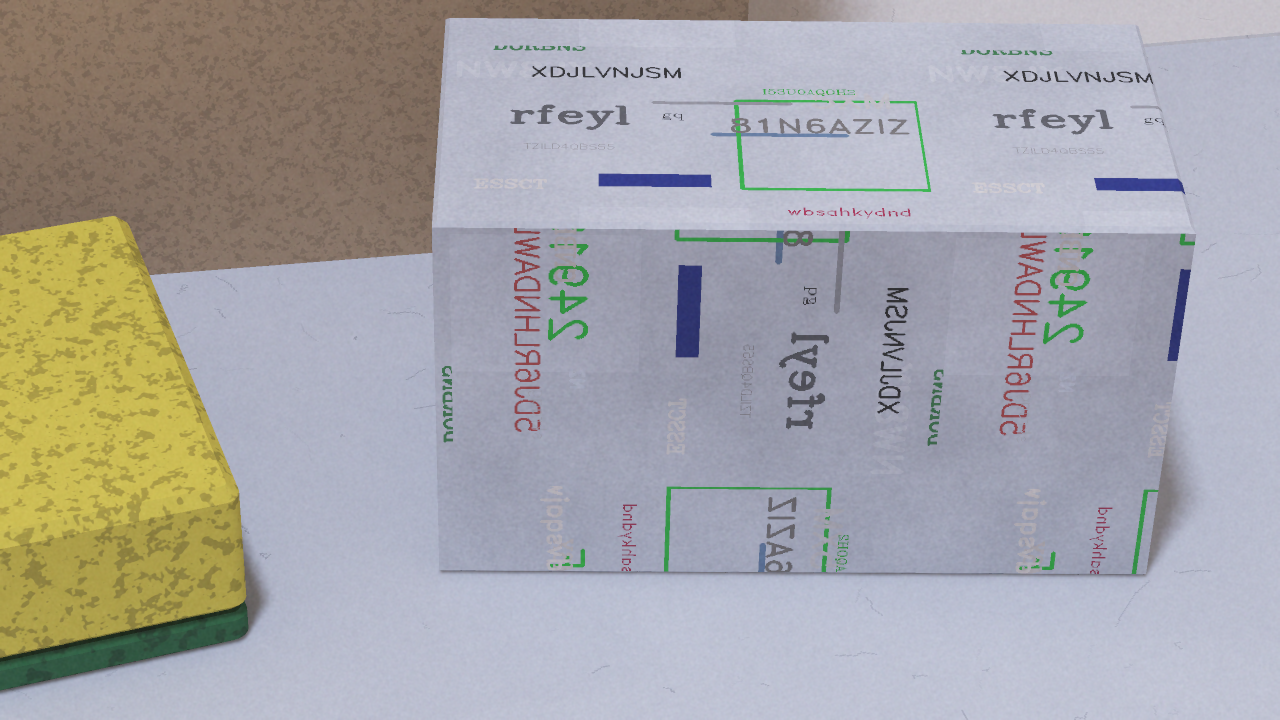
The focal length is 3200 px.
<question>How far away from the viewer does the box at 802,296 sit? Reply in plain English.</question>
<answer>From the viewpoint of this photo, the box at 802,296 is 51.1 cm away.</answer>
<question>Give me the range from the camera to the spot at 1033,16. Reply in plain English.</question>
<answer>The spot at 1033,16 has a depth from the camera of 69.9 cm.</answer>
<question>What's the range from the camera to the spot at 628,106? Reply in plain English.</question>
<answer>The range from the camera to the spot at 628,106 is 53.1 cm.</answer>
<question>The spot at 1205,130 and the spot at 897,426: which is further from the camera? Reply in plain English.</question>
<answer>Between the spot at 1205,130 and the spot at 897,426, the more distant from the lens is the spot at 1205,130.</answer>
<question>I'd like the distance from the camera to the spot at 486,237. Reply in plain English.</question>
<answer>The camera is separated from the spot at 486,237 by 50.4 cm.</answer>
